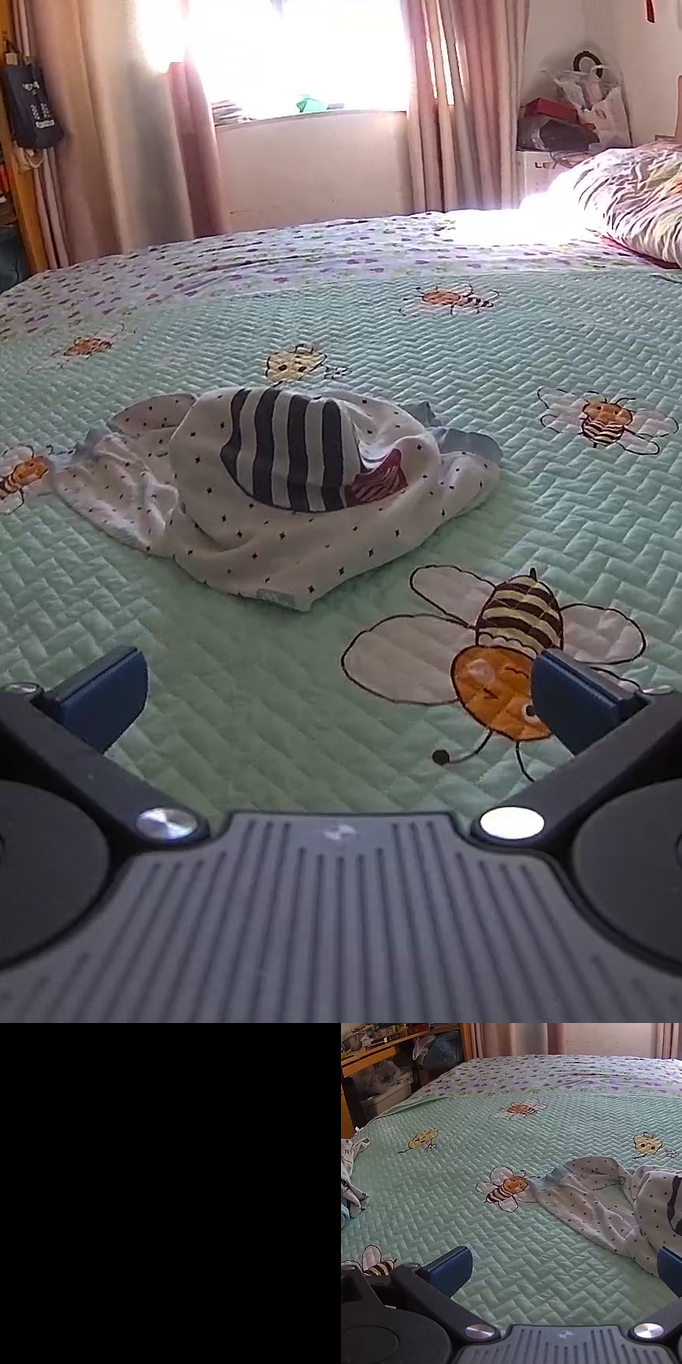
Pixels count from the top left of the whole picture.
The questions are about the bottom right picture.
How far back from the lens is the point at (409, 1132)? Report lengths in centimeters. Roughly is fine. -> 82cm.
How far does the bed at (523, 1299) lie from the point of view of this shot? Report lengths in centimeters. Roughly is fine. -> 34cm.
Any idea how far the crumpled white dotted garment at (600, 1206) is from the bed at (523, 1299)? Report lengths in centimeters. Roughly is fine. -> 20cm.
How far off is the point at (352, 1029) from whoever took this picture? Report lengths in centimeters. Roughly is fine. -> 185cm.
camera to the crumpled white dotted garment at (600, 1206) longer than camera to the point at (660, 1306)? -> Yes.
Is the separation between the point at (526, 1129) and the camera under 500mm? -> No.
